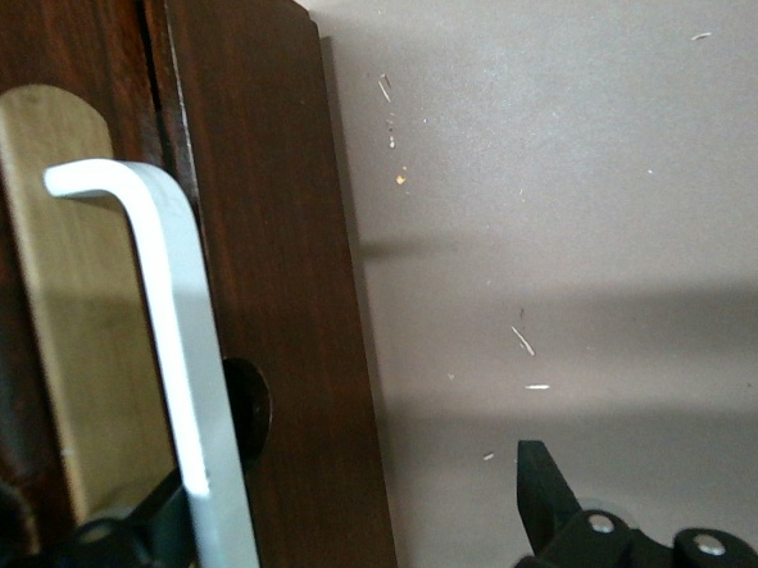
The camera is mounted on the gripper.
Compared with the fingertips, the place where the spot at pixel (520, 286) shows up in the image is higher.
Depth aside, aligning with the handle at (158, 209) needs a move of 1.9 inches left and 3.1 inches up.
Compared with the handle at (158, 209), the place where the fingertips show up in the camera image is lower.
